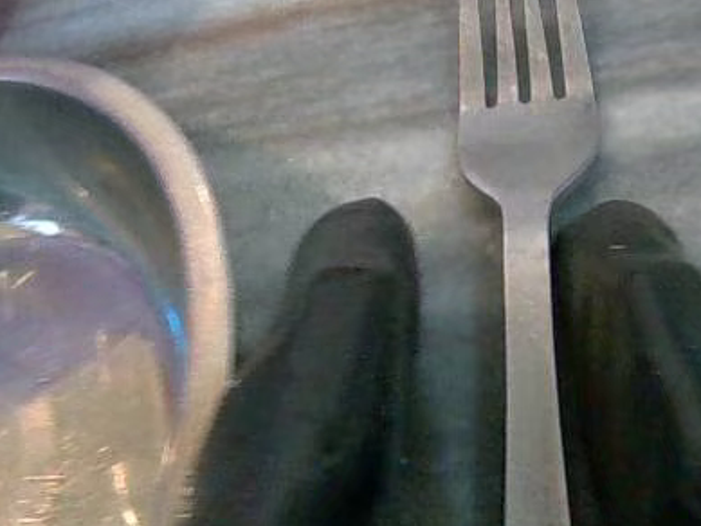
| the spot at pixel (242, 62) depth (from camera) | 5.4 inches. |
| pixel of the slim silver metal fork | (516, 202) |
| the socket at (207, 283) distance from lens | Not in this picture. |
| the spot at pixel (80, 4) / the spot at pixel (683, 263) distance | 5.7 inches. |
